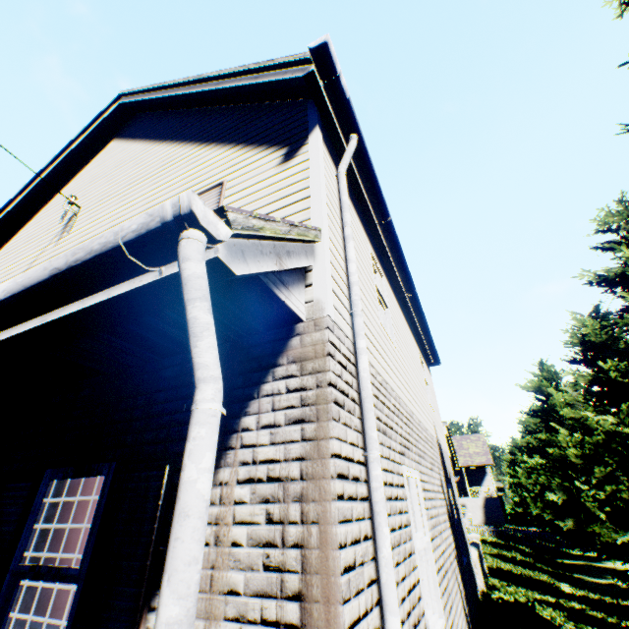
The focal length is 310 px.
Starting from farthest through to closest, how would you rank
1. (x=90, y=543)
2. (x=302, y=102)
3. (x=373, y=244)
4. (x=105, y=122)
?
(x=105, y=122), (x=373, y=244), (x=302, y=102), (x=90, y=543)

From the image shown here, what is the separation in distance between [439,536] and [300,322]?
4554 mm

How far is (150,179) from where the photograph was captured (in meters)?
5.65

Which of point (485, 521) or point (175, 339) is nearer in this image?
point (175, 339)

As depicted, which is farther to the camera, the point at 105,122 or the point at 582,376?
the point at 582,376

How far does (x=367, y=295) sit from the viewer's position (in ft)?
14.1

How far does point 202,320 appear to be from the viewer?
127 cm

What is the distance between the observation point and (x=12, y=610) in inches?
104

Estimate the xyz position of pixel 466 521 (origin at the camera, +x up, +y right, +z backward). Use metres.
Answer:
(-24.57, 18.03, -37.34)

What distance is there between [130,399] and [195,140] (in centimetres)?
467

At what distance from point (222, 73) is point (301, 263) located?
4.49 metres

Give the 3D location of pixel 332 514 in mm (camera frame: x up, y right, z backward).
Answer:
(-1181, 107, -1857)

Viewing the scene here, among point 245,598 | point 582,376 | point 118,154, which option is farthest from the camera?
point 582,376

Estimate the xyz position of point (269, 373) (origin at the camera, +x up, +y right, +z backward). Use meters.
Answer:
(-0.48, -0.36, -2.52)

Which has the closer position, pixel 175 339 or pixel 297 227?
pixel 297 227

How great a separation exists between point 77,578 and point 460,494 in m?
48.5

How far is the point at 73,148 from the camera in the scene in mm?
7797

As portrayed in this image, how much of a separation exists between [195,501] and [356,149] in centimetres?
492

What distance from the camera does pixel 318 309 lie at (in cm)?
259

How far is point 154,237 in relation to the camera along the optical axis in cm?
143

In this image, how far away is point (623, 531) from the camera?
10422 mm

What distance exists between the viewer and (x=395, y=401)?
429 centimetres

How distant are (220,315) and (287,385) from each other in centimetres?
77
